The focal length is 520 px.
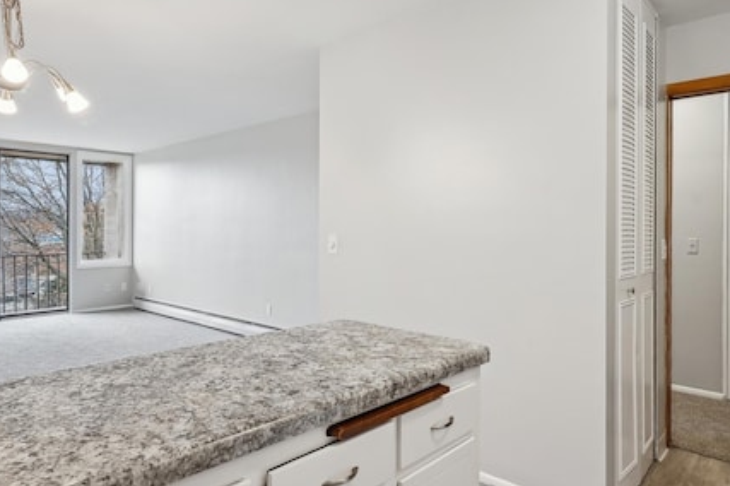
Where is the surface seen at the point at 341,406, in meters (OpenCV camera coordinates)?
(-0.05, 0.33, 1.06)

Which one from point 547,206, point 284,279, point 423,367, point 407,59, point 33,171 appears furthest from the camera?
point 33,171

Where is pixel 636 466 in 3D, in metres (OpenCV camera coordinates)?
(1.31, 1.08, 2.66)

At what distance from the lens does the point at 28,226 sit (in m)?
6.85

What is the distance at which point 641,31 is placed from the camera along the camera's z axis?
2.55 m

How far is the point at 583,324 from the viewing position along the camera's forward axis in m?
2.32

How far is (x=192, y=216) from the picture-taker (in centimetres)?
681

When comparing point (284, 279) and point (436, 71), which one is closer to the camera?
point (436, 71)

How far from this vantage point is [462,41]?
8.73 ft

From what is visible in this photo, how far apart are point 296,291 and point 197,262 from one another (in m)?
1.97

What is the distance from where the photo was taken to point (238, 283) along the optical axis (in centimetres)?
613

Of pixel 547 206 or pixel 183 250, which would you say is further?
pixel 183 250

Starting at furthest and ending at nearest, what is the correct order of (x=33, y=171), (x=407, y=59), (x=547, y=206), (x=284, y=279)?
(x=33, y=171)
(x=284, y=279)
(x=407, y=59)
(x=547, y=206)

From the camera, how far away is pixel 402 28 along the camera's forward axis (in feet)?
9.53

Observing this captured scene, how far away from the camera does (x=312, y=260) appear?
5.32 metres

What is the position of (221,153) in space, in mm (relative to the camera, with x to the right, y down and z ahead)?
(-1798, -1121, 6344)

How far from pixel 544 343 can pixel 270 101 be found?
3.51 m

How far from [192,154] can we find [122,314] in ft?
8.34

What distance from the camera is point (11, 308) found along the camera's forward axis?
22.3 feet

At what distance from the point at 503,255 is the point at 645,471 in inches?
54.7

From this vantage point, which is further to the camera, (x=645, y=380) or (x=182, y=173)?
(x=182, y=173)

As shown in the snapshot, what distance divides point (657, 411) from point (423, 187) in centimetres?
179

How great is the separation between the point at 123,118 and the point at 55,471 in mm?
5512
